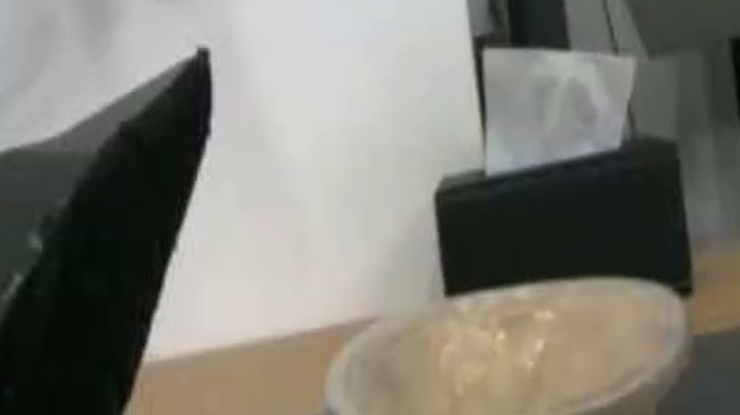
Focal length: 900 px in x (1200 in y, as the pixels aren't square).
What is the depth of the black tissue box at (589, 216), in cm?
70.7
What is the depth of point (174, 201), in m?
0.116
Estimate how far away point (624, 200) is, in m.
0.699
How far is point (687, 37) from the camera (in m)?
2.208
